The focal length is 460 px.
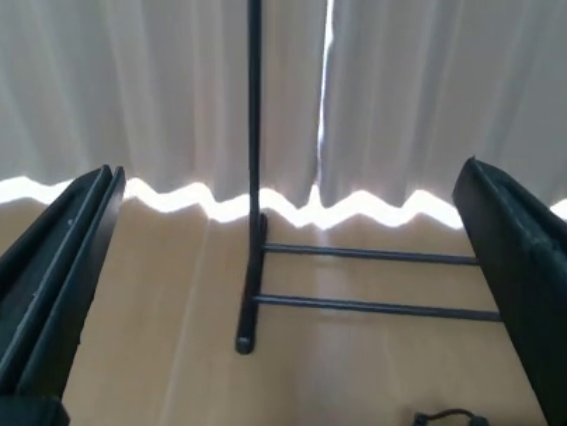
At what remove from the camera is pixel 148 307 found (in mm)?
1001

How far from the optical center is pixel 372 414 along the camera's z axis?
33.66 inches

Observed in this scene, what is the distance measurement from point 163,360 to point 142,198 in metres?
0.522

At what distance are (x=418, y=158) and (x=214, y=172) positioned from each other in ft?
1.758

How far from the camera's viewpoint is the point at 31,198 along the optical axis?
4.136 feet

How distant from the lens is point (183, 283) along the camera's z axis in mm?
1056

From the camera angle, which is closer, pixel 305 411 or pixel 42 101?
pixel 305 411

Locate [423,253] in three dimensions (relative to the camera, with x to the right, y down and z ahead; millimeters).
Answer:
(337, 98, 1143)

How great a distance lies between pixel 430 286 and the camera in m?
1.092

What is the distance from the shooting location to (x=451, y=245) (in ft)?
3.929

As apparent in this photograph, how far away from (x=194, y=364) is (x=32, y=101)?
0.781 metres

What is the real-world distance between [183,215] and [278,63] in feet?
1.563

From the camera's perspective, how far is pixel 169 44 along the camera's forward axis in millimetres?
1016

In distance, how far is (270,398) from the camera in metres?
0.863

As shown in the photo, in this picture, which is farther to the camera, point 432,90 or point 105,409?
point 432,90

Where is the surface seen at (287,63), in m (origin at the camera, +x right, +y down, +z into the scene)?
(0.005, -0.344, 1.042)

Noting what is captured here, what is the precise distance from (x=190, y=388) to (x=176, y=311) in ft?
0.608

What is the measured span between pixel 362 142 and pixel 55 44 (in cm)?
77.7

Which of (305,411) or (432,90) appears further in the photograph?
(432,90)

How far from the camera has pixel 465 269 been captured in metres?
1.133

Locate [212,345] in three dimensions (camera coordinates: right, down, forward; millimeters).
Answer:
(-149, 272, 940)
